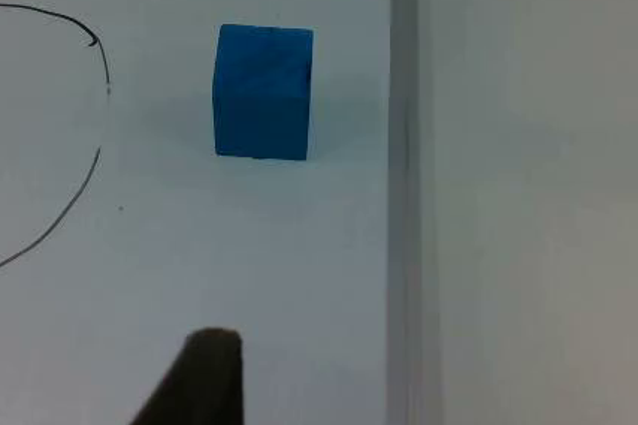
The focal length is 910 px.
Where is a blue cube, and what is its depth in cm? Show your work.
Position in the image: (263, 93)
Edges: (258, 157), (264, 27)
Apparent span = √((264 - 258)² + (157 - 27)²) = 130 px
True span ≈ 6.8 cm
Depth = focal length · true span / apparent span = 910 · 6.8 / 130 = 47.6 cm
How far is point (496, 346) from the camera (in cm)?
41.0
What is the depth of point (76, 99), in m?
0.507
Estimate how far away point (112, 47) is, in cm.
53.5
